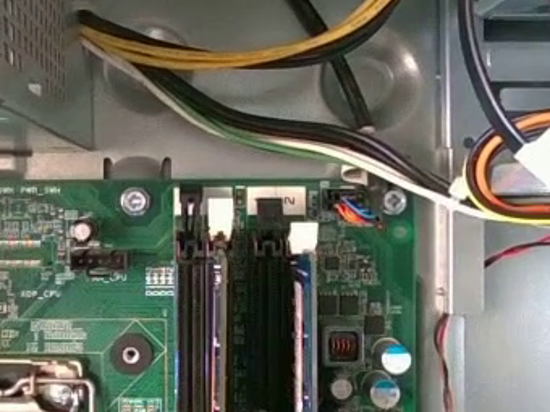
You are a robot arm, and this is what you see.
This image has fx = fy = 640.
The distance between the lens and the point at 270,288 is 17.0 cm.
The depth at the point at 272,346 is 16.9 cm.
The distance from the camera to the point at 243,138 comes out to 17.8 cm.
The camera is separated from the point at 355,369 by 18.0 cm.
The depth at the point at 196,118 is 17.3 cm.
